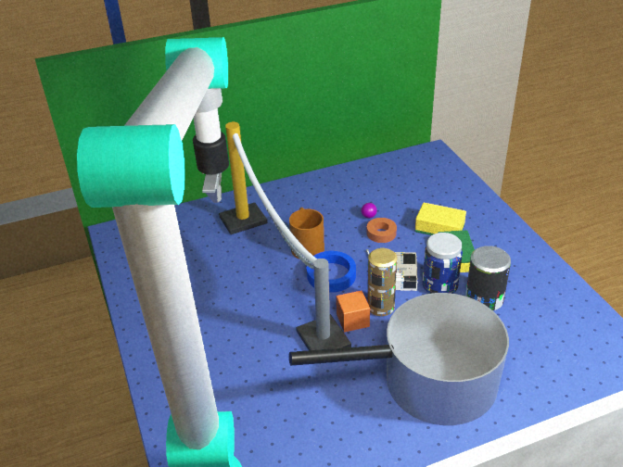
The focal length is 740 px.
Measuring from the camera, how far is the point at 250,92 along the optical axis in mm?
1700

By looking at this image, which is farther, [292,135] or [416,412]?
[292,135]

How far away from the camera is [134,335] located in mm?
1399

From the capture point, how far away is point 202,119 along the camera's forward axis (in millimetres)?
1193

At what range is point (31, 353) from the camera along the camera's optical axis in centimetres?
257.8

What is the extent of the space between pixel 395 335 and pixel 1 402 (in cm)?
164.9

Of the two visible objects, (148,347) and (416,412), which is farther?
(148,347)

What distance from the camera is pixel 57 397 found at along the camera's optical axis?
242.5cm

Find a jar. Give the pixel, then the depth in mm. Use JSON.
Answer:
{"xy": [442, 263], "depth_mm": 1392}

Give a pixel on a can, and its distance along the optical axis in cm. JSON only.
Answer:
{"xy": [489, 276], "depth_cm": 135.5}

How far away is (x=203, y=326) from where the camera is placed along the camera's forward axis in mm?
1412

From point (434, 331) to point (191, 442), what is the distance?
0.53 metres

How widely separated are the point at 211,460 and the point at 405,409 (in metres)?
0.36

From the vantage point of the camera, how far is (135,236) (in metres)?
0.75

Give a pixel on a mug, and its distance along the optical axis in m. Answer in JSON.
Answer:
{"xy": [308, 236], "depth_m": 1.510}

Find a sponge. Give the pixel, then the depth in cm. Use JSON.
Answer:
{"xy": [438, 219], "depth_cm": 158.3}

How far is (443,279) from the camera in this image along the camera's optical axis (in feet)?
4.65

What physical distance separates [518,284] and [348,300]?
35.9cm

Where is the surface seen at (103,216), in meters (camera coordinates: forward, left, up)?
(1.749, 0.490, 0.040)

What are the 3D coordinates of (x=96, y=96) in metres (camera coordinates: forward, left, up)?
(1.571, 0.454, 0.289)

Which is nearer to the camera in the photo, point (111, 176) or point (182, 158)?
point (111, 176)
